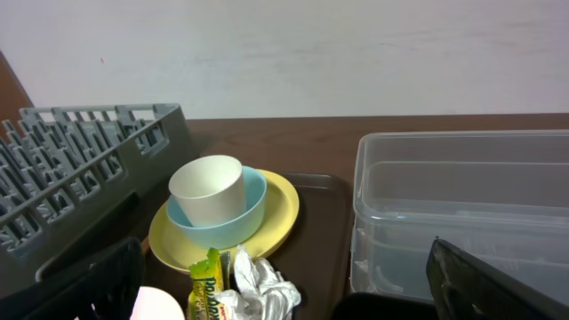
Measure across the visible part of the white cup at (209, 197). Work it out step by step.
Physical span ~ 7.7 cm
Edges: (201, 157), (215, 224)
Apparent span = sqrt((215 - 201)**2 + (224 - 157)**2) = 68 px
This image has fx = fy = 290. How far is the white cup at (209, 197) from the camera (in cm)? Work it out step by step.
Distance from the camera = focal length * physical span / apparent span = 290 * 7.7 / 68 = 32.8 cm
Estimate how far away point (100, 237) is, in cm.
36.0
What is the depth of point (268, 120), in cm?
64.0
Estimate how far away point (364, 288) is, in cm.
25.6
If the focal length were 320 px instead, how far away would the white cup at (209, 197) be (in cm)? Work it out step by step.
Distance from the camera = focal length * physical span / apparent span = 320 * 7.7 / 68 = 36.2 cm
